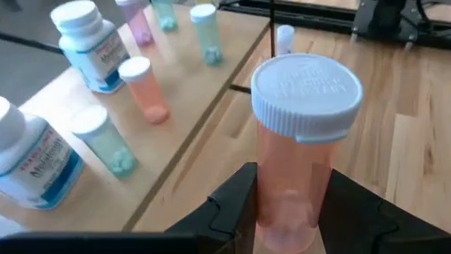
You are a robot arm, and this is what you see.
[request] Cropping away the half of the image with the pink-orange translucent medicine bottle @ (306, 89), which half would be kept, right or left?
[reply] left
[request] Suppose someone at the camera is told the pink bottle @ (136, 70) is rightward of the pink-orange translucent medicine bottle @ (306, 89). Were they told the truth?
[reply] no
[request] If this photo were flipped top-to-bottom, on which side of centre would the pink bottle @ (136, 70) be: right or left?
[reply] left
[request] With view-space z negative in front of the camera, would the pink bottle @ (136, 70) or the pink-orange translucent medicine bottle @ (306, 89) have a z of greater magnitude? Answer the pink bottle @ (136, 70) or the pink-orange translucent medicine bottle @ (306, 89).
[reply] the pink bottle
